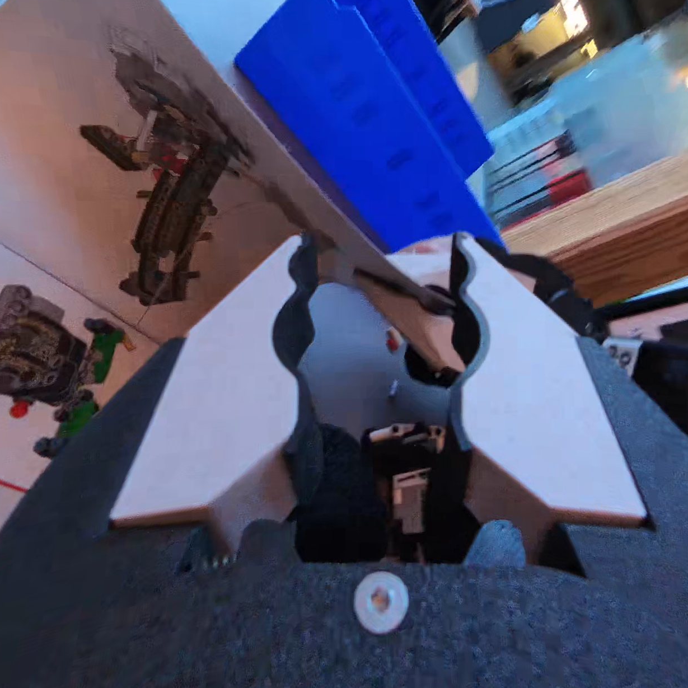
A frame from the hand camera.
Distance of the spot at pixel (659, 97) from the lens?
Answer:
Approximately 3515 mm.
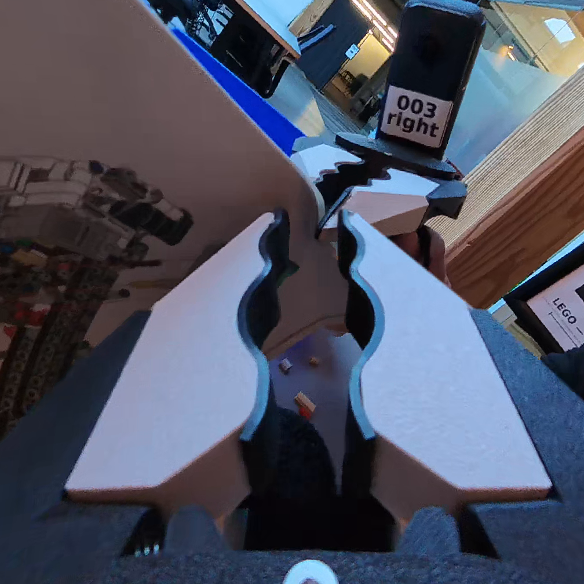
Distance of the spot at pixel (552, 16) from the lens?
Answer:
Approximately 3855 mm.
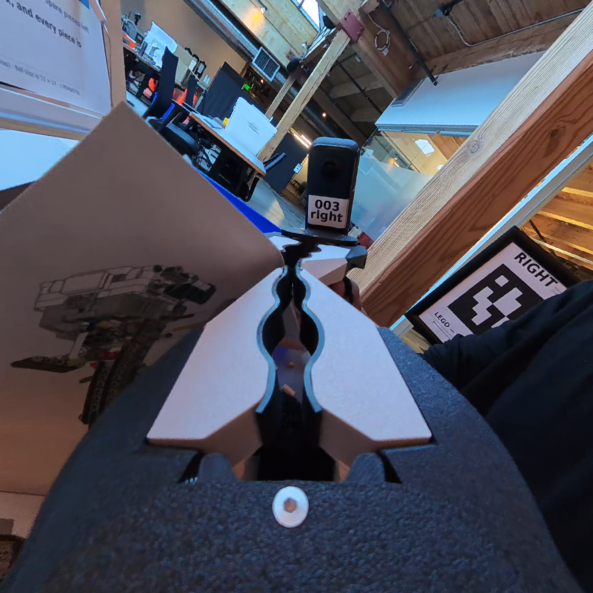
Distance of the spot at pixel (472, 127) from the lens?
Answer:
Approximately 3110 mm.
